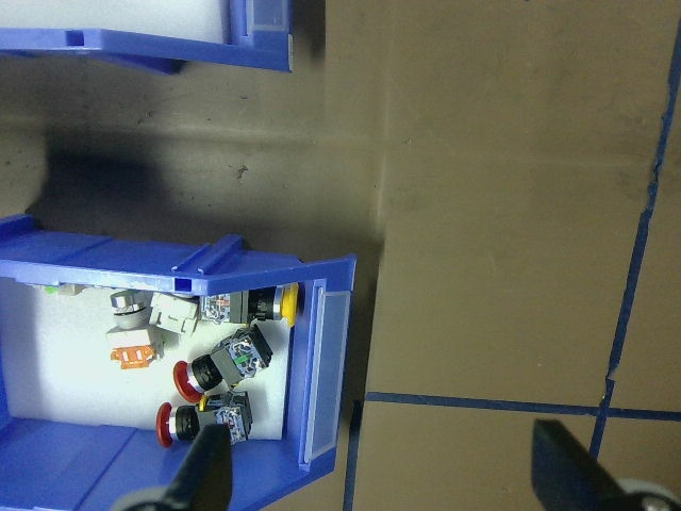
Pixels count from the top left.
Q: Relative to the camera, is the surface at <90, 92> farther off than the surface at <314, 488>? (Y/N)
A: N.
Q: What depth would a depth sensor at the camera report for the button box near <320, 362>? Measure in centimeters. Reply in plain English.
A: The camera is 37.1 centimeters from the button box near <320, 362>.
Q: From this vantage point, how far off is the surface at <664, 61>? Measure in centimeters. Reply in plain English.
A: Close to 38.9 centimeters.
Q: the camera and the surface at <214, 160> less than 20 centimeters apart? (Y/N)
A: N.
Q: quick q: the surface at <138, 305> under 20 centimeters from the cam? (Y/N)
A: N.
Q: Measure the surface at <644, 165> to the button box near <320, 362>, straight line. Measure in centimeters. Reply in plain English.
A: About 31.2 centimeters apart.
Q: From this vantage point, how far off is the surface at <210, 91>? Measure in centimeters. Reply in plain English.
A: Its depth is about 40.5 centimeters.
